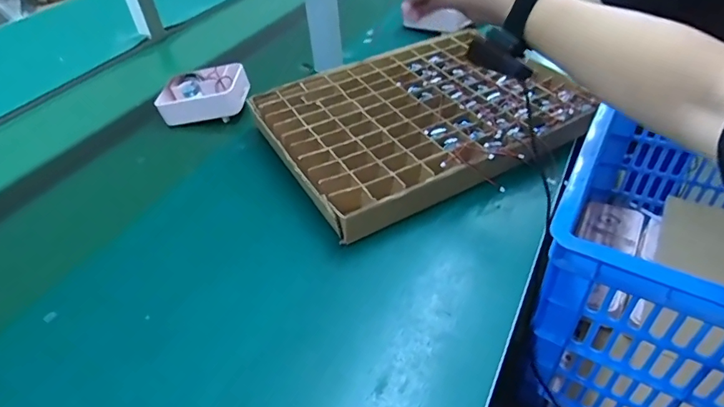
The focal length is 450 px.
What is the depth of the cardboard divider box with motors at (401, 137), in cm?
63.1
